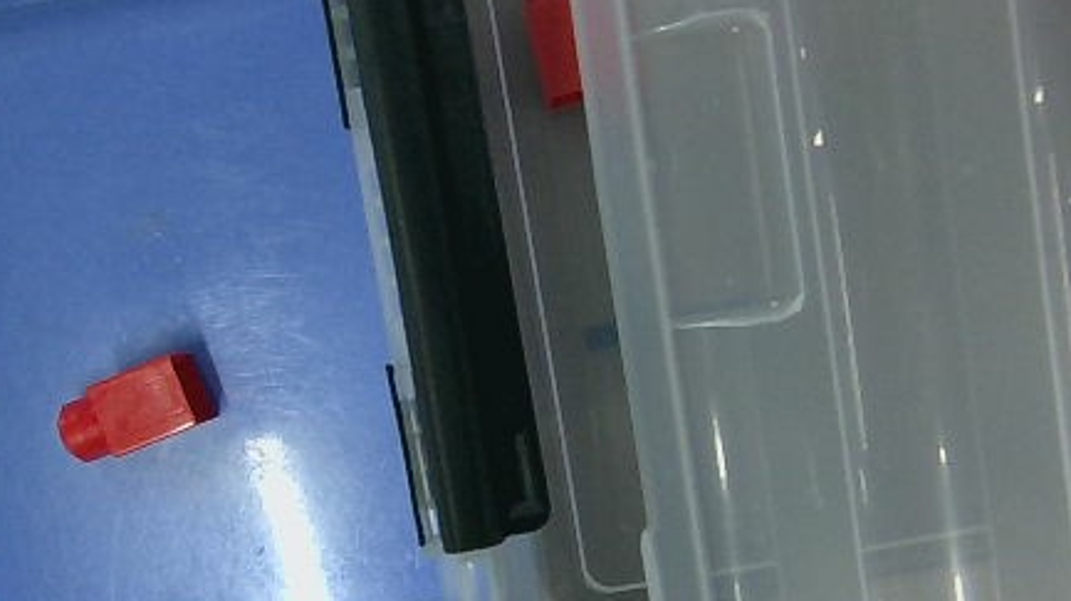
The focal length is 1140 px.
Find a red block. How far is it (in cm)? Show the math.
Location: (162, 396)
Opposite edges: (61, 439), (203, 380)
Size in pixels = sqrt((203 - 61)^2 + (439 - 380)^2) = 154 px
Physical size ≈ 6.2 cm
Distance from the camera = focal length * physical size / size in pixels = 1140 * 6.2 / 154 = 45.9 cm
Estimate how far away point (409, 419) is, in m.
0.335
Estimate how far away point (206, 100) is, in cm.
48.5
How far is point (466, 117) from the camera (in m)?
0.323
